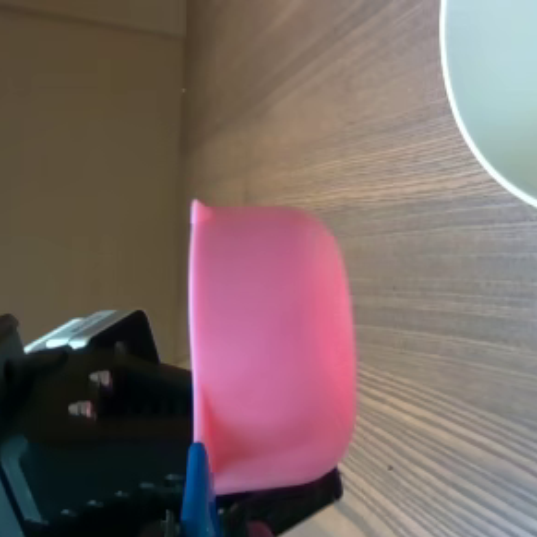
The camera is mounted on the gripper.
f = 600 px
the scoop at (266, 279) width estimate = 3.5 cm
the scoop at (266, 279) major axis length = 6.1 cm
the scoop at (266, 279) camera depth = 12.6 cm
